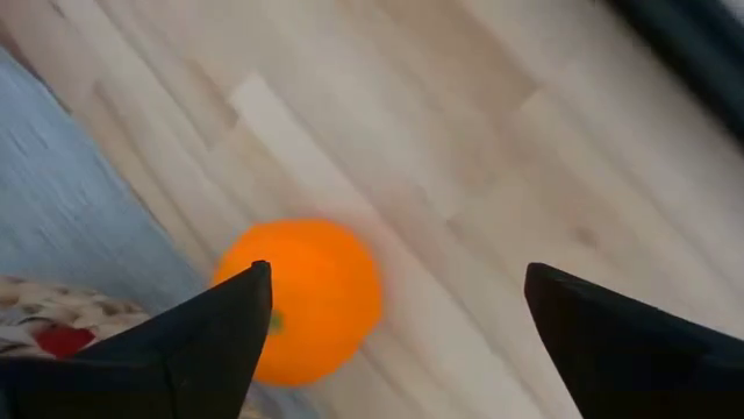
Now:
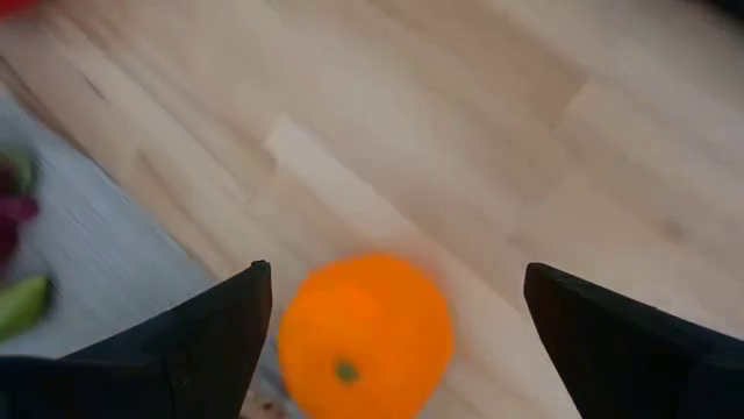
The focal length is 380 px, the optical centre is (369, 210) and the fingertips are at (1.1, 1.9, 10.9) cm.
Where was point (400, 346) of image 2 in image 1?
[331, 303]
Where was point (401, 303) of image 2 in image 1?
[337, 265]
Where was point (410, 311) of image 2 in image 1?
[344, 273]
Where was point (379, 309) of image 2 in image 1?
[315, 267]
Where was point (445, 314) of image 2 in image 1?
[378, 284]
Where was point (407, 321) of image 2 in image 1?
[339, 282]
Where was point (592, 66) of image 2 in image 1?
[543, 79]
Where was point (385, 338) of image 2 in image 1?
[318, 294]
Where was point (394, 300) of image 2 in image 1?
[330, 261]
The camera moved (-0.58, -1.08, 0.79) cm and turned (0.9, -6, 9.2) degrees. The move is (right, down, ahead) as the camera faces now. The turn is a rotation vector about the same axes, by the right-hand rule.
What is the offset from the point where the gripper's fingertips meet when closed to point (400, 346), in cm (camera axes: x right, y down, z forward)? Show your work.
Same point in image 1: (331, 303)
Lens distortion: small
Without the rotation = (331, 303) rotated by (-0.9, 6, -9.2) degrees = (387, 311)
Disparity in y = 311 − 346 = -35 px
Pixels from centre = 311 − 210 = 101 px
Depth = (focal length × move down − pixels from centre × move ahead) / disparity = (380 × (-1.08) − 101 × 0.79) / (-35) = (-410.4 − 79.79) / (-35) = -490.19 / (-35) = 14.0 cm
Right of the camera = (x − centre x) × depth / focal length = (400 − 369) × 14.0 / 380 = 1.1 cm
Down from the camera = (y − centre y) × depth / focal length = (346 − 210) × 14.0 / 380 = 5.0 cm
From the fingertips = (right, down, depth) − fingertips = (1.1, 5.0, 14.0) − (1.1, 1.9, 10.9) = (0.0, 3.1, 3.1) cm
If I closed now, would that point be between the fingertips? no
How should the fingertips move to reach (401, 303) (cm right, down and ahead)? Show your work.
Same point in image 1: (337, 265)
Lens distortion: small
Without the rotation = (337, 265) rotated by (-0.9, 6, -9.2) degrees = (386, 272)
Disparity in y = 272 − 303 = -31 px
Pixels from centre = 272 − 210 = 62 px
Depth = (focal length × move down − pixels from centre × move ahead) / disparity = (380 × (-1.08) − 62 × 0.79) / (-31) = (-410.4 − 48.98) / (-31) = -459.38 / (-31) = 14.8 cm
Right of the camera = (x − centre x) × depth / focal length = (401 − 369) × 14.8 / 380 = 1.2 cm
Down from the camera = (y − centre y) × depth / focal length = (303 − 210) × 14.8 / 380 = 3.6 cm
From the fingertips = (right, down, depth) − fingertips = (1.2, 3.6, 14.8) − (1.1, 1.9, 10.9) = (0.1, 1.7, 3.9) cm
If I closed now, would that point be between the fingertips? no
